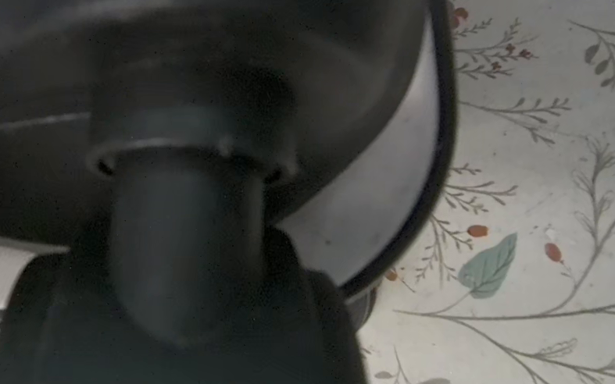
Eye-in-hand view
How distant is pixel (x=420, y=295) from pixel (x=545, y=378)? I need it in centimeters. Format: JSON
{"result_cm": 5.8}
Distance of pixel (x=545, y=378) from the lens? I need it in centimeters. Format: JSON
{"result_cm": 27.2}
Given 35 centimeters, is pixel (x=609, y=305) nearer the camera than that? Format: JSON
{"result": true}
